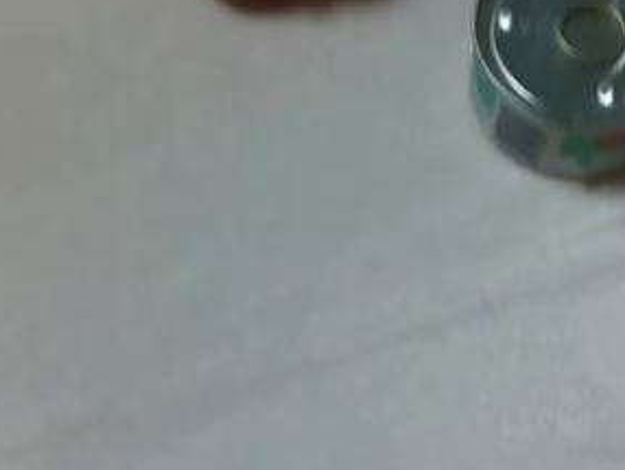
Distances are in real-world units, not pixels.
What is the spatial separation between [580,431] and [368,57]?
13.5cm

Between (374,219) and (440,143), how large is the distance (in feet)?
0.111

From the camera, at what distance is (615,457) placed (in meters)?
0.373

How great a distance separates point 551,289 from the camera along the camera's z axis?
39.3 cm

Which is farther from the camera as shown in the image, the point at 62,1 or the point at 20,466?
the point at 62,1

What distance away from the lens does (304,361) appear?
0.384 meters

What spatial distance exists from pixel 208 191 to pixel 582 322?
0.387 feet

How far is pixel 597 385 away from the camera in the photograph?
381 mm

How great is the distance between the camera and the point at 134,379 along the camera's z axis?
0.382 m

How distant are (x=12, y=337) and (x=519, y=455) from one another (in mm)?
147

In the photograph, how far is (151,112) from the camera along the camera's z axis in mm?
418

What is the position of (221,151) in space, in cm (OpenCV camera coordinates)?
(-2.8, -2.6, 41.2)

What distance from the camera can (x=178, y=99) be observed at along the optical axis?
42.0 cm

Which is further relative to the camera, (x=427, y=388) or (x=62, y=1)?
(x=62, y=1)

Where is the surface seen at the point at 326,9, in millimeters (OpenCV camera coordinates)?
(5, -74, 434)

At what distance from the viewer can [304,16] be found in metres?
0.433

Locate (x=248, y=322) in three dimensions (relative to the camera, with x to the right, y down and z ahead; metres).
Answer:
(-0.019, 0.025, 0.389)

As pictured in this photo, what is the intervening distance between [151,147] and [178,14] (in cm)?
5.0

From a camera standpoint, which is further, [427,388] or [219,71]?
[219,71]

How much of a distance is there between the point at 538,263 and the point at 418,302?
0.126ft

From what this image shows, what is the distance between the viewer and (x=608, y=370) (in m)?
0.383
